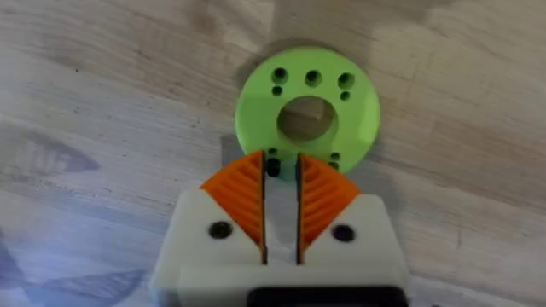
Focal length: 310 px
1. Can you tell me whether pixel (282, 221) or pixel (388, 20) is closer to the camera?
Pixel (388, 20).
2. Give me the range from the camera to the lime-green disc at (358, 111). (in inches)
I'd say 7.4 inches.
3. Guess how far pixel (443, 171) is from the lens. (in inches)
I'd say 9.1 inches.
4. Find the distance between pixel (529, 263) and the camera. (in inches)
Pixel (529, 263) sits about 10.6 inches away.
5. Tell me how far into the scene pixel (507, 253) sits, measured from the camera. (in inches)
Somewhere near 10.4 inches.
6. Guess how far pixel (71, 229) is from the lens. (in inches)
It's roughly 9.6 inches from the lens.
